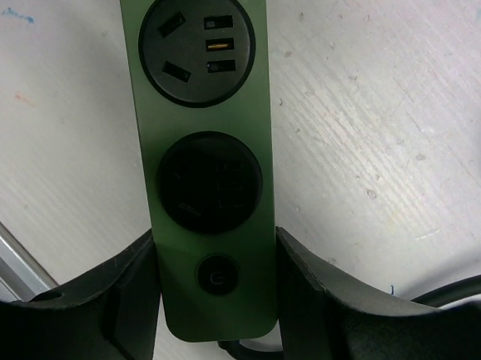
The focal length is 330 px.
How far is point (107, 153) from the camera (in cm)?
15.5
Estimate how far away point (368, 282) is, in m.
0.15
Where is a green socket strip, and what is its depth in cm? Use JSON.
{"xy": [196, 46], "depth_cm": 10.2}
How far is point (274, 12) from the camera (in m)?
0.14
